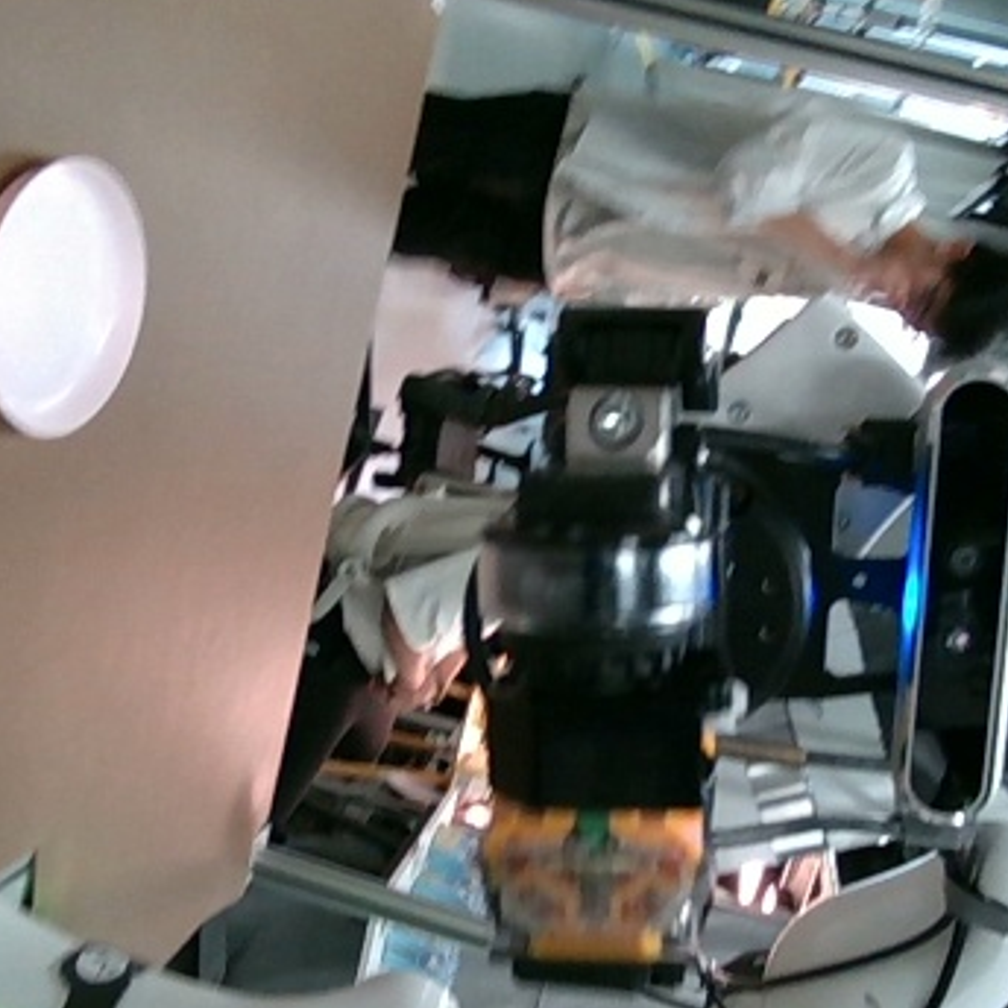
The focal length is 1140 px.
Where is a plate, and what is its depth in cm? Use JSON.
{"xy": [57, 262], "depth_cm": 75.5}
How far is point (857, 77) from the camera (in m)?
1.239
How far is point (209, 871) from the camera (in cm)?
143.8
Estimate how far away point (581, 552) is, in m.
0.287
